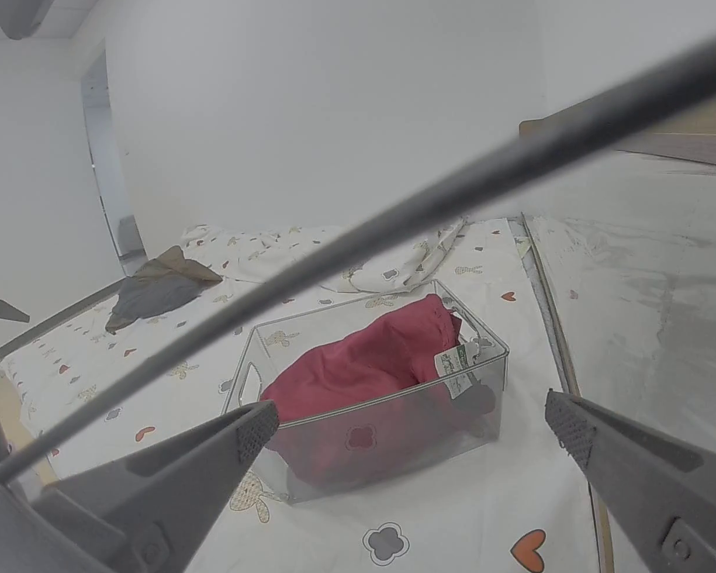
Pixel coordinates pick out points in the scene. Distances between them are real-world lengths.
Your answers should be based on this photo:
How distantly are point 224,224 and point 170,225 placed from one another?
0.665 m

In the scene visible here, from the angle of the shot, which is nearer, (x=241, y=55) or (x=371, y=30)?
(x=371, y=30)

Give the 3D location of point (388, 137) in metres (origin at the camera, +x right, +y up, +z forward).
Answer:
(0.122, 0.668, 1.268)

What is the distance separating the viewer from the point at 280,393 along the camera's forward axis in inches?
15.52

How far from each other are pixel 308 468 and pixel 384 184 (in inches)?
49.82

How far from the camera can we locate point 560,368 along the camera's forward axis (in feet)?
1.351

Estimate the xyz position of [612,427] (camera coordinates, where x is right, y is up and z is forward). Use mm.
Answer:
(65, -40, 60)

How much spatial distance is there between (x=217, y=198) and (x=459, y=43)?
1633 mm

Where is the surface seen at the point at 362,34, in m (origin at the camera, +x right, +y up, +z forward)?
(-0.025, 1.106, 1.088)

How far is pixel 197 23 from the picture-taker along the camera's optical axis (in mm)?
1270

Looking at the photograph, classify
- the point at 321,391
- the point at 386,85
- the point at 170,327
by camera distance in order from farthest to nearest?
1. the point at 386,85
2. the point at 170,327
3. the point at 321,391

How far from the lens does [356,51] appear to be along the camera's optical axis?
1.135m

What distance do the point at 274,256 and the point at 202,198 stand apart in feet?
3.742

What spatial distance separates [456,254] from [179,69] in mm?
1979

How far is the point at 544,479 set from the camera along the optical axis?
27.3 centimetres

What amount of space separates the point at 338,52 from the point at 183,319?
1.273 m

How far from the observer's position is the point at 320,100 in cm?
130.4

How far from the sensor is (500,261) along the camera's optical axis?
0.844 meters

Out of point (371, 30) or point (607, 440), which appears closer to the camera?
point (607, 440)

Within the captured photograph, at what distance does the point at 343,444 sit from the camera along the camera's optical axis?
301 mm

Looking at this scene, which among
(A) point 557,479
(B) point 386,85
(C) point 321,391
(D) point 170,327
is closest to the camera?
(A) point 557,479

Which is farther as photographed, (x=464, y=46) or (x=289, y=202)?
(x=289, y=202)

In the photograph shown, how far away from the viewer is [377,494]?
0.330 metres
